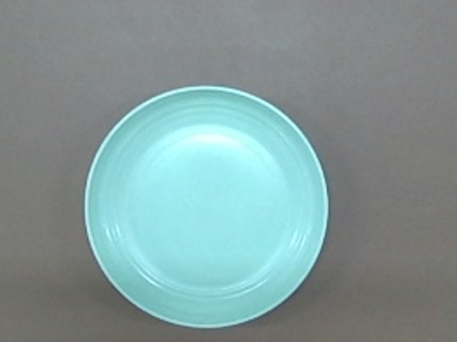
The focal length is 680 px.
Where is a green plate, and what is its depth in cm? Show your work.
Location: (204, 205)
Endpoints: (86, 207), (327, 207)
Span in the image = 327 - 86 = 241 px
Actual span ≈ 19.6 cm
Depth = focal length * actual span / span in the image = 680 * 19.6 / 241 = 55.3 cm
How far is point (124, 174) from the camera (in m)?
0.555
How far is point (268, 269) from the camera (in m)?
0.563
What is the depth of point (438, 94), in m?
0.565
